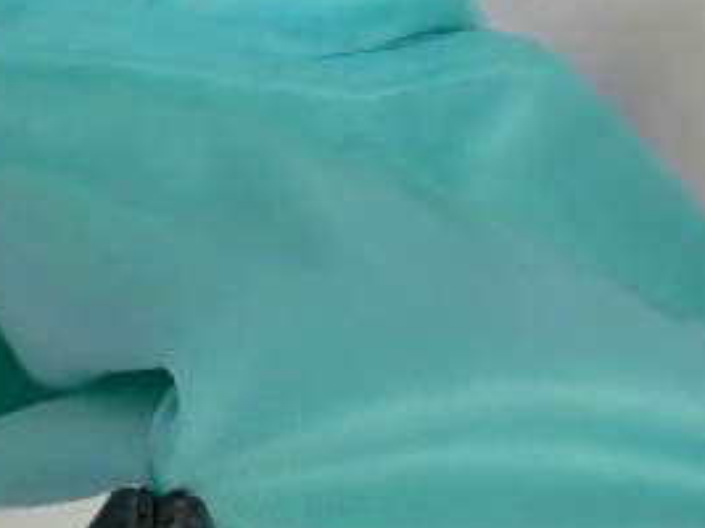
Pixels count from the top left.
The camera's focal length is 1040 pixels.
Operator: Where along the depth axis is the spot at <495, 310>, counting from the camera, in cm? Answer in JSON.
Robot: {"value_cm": 22.2}
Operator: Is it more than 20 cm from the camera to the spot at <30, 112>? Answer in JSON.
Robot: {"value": true}
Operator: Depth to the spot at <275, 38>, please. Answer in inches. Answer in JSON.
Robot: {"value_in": 12.1}
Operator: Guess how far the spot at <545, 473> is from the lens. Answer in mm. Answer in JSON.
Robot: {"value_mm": 209}
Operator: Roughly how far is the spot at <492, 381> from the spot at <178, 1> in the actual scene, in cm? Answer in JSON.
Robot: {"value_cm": 15.1}
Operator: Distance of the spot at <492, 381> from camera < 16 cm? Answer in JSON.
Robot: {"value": false}
